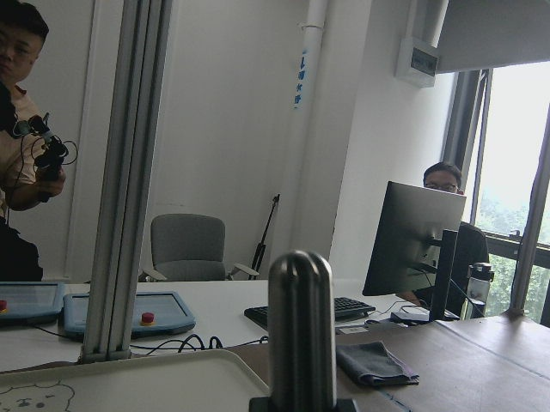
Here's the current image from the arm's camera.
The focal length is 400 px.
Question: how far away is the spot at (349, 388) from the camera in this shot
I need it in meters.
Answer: About 0.642 m from the camera.

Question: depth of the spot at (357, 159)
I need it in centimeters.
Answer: The spot at (357, 159) sits about 250.5 cm away.

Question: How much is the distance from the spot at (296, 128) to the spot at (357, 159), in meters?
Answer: About 0.466 m, straight-line.

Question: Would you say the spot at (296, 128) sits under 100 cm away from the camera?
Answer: Nope

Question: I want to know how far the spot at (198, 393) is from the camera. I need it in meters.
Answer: The depth is 0.560 m.

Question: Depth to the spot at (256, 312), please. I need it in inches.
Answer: Close to 46.0 in.

